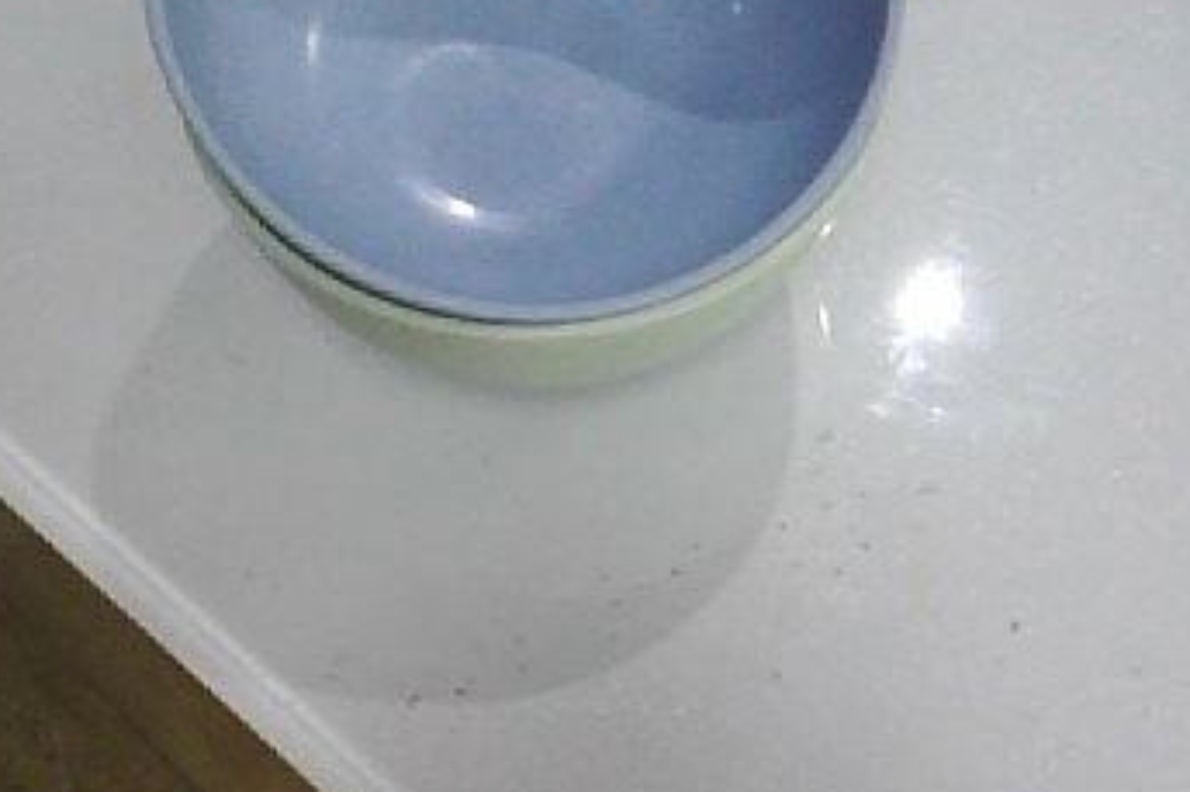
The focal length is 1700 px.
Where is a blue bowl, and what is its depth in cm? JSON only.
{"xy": [527, 15], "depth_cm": 35.8}
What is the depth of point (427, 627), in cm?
33.3
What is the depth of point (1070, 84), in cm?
38.2
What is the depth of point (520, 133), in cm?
35.4
